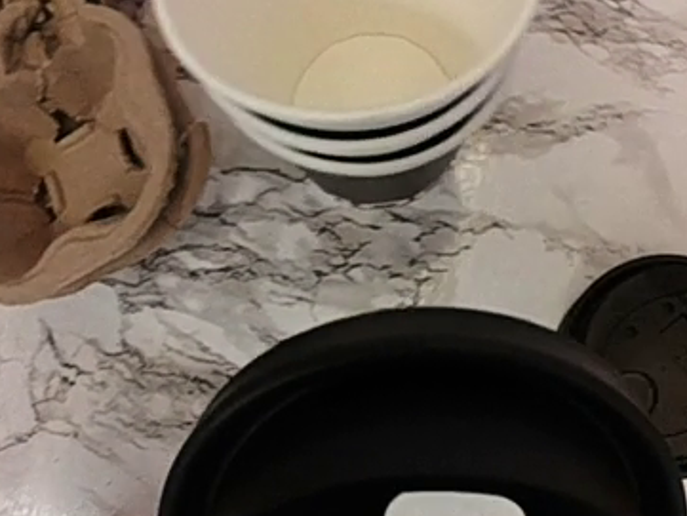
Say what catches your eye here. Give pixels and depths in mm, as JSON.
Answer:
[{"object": "black lid", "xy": [425, 419], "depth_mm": 76}]

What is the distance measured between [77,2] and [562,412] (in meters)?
0.239

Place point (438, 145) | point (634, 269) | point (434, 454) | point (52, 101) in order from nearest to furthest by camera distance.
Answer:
point (434, 454), point (438, 145), point (634, 269), point (52, 101)

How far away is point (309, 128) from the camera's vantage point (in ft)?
0.478

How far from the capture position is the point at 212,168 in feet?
0.929

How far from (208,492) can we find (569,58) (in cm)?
25.6

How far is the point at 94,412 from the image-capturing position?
0.273 meters

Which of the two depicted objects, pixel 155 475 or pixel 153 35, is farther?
pixel 153 35

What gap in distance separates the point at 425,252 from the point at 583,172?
0.077 m

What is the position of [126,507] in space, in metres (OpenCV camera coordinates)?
(-0.098, 0.109, 0.266)

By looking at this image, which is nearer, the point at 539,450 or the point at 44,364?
the point at 539,450

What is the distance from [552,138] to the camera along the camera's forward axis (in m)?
0.271

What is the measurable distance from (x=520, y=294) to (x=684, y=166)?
96 millimetres

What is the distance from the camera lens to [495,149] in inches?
10.70

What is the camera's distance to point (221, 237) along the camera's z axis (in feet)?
0.913

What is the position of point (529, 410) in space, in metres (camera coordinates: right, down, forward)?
(0.023, 0.019, 0.079)

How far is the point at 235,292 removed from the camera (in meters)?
0.274

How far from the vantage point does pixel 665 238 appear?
0.852ft
